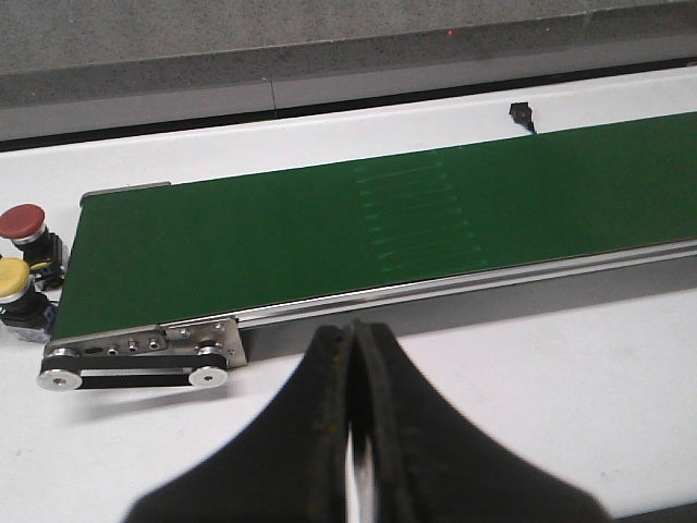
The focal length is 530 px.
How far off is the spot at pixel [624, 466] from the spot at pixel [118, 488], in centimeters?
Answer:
34.9 centimeters
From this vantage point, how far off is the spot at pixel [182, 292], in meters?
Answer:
0.398 meters
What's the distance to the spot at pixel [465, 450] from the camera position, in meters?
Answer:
0.070 meters
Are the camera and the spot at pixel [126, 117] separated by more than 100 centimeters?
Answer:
no
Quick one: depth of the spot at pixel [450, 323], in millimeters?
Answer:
453 millimeters
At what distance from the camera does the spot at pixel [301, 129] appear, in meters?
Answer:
0.641 meters
